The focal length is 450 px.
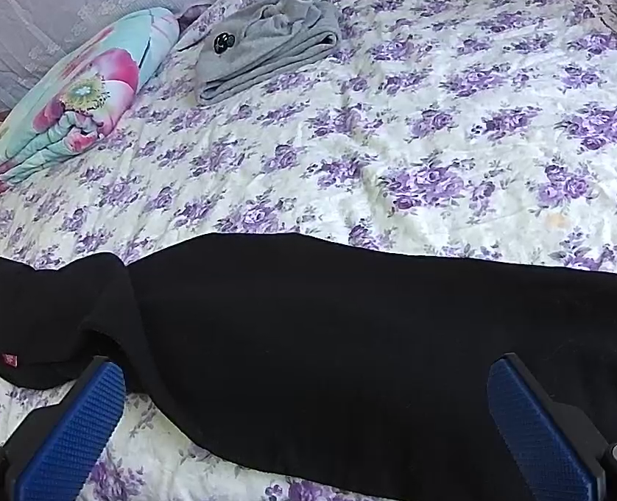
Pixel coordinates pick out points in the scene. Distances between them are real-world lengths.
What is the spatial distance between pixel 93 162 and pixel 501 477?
0.69m

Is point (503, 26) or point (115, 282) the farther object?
point (503, 26)

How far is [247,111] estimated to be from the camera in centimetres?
58.7

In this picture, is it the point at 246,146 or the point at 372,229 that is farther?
the point at 246,146

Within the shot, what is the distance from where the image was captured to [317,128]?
18.82 inches

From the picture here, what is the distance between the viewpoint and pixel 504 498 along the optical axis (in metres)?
0.17

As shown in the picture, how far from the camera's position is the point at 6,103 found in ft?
3.63

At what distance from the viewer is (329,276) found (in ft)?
1.02

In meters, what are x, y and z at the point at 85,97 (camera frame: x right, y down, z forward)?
(-0.392, -0.265, 0.693)

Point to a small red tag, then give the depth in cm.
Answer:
(7, 360), 36.3 cm

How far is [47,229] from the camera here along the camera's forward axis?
0.56 metres

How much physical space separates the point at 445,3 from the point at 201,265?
54.9cm

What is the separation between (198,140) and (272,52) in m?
0.18

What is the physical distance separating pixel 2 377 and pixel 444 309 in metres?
0.44

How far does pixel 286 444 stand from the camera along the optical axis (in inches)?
9.26

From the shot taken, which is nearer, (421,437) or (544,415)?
(544,415)

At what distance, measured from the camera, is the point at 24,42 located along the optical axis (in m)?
0.96

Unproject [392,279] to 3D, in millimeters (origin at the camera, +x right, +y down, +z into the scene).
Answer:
(54, 19, 290)
